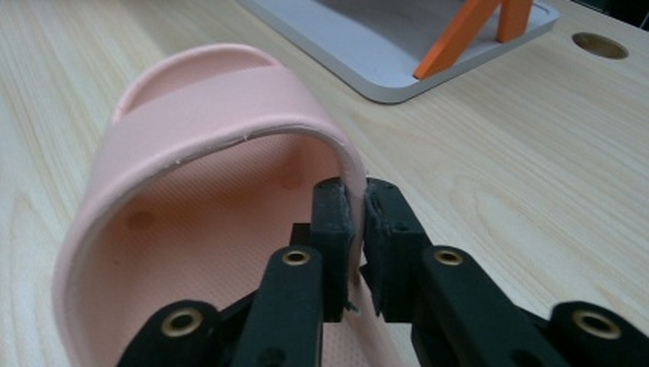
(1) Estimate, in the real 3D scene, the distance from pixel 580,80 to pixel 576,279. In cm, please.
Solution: 19.8
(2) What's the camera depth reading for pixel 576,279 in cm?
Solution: 15.4
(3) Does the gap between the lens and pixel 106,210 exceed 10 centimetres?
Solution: no
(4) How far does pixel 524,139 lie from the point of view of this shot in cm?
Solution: 21.5
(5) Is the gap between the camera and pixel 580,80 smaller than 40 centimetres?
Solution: yes
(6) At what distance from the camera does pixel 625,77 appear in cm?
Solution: 28.0
